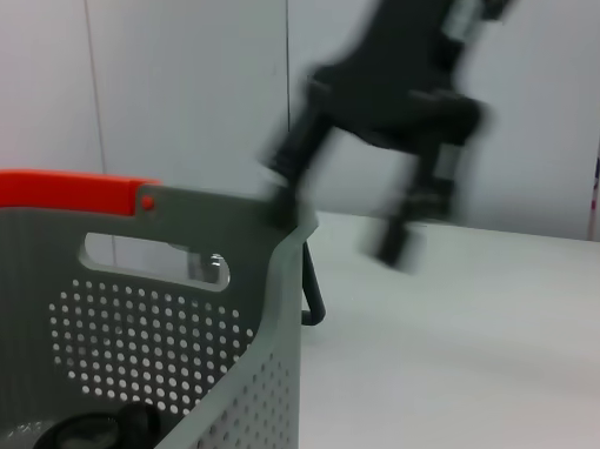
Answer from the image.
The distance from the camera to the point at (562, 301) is 0.72 meters.
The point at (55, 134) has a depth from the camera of 0.57 meters.
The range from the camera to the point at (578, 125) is 0.89 meters.
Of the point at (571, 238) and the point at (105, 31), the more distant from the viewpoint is the point at (571, 238).
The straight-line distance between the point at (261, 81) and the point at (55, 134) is 0.39 meters.
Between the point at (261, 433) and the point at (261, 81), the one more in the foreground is the point at (261, 433).
